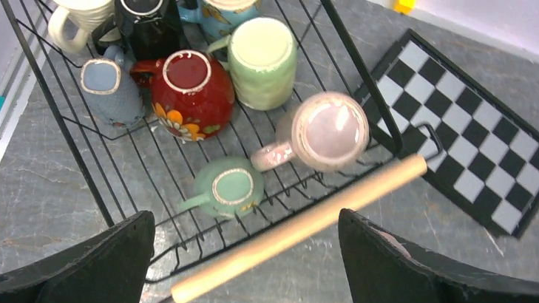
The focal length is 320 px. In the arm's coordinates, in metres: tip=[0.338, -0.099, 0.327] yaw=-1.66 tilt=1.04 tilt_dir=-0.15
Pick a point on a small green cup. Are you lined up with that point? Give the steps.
Small green cup: pixel (229, 181)
Where the gripper would land, going straight down: (225, 225)
Error right in the image ≈ 0.002 m
Error up in the image ≈ 0.050 m
Image right, in the arm's axes = (cos(yaw), sin(yaw)) = (cos(-1.66), sin(-1.66)) = (-0.089, -0.996)
Image up, in the arm's axes = (-sin(yaw), cos(yaw)) = (0.996, -0.089)
Move = error right × image right + error up × image up = 0.002 × (-0.089, -0.996) + 0.050 × (0.996, -0.089) = (0.050, -0.006) m
Target = tip + move = (0.338, -0.099) + (0.050, -0.006) = (0.388, -0.105) m
Length of the move = √(0.050² + (-0.006)²) = 0.050 m
Lined up (within 0.02 m)? 0.050 ≥ 0.02, so no
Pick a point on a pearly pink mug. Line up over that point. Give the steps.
Pearly pink mug: pixel (323, 132)
Where the gripper would land, going straight down: (225, 225)
Error right in the image ≈ 0.096 m
Error up in the image ≈ 0.093 m
Image right, in the arm's axes = (cos(yaw), sin(yaw)) = (cos(-1.66), sin(-1.66)) = (-0.089, -0.996)
Image up, in the arm's axes = (-sin(yaw), cos(yaw)) = (0.996, -0.089)
Move = error right × image right + error up × image up = 0.096 × (-0.089, -0.996) + 0.093 × (0.996, -0.089) = (0.084, -0.104) m
Target = tip + move = (0.338, -0.099) + (0.084, -0.104) = (0.422, -0.203) m
Length of the move = √(0.084² + (-0.104)²) = 0.134 m
Lined up to begin with (within 0.02 m)? 0.134 ≥ 0.02, so no
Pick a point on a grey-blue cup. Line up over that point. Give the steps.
Grey-blue cup: pixel (109, 89)
Where the gripper would land, going straight down: (225, 225)
Error right in the image ≈ -0.133 m
Error up in the image ≈ 0.150 m
Image right, in the arm's axes = (cos(yaw), sin(yaw)) = (cos(-1.66), sin(-1.66)) = (-0.089, -0.996)
Image up, in the arm's axes = (-sin(yaw), cos(yaw)) = (0.996, -0.089)
Move = error right × image right + error up × image up = -0.133 × (-0.089, -0.996) + 0.150 × (0.996, -0.089) = (0.161, 0.119) m
Target = tip + move = (0.338, -0.099) + (0.161, 0.119) = (0.499, 0.020) m
Length of the move = √(0.161² + 0.119²) = 0.200 m
Lined up to begin with (within 0.02 m)? 0.200 ≥ 0.02, so no
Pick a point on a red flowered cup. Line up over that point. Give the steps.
Red flowered cup: pixel (190, 85)
Where the gripper would land, going straight down: (225, 225)
Error right in the image ≈ -0.044 m
Error up in the image ≈ 0.158 m
Image right, in the arm's axes = (cos(yaw), sin(yaw)) = (cos(-1.66), sin(-1.66)) = (-0.089, -0.996)
Image up, in the arm's axes = (-sin(yaw), cos(yaw)) = (0.996, -0.089)
Move = error right × image right + error up × image up = -0.044 × (-0.089, -0.996) + 0.158 × (0.996, -0.089) = (0.161, 0.030) m
Target = tip + move = (0.338, -0.099) + (0.161, 0.030) = (0.499, -0.069) m
Length of the move = √(0.161² + 0.030²) = 0.164 m
Lined up to begin with (within 0.02 m)? 0.164 ≥ 0.02, so no
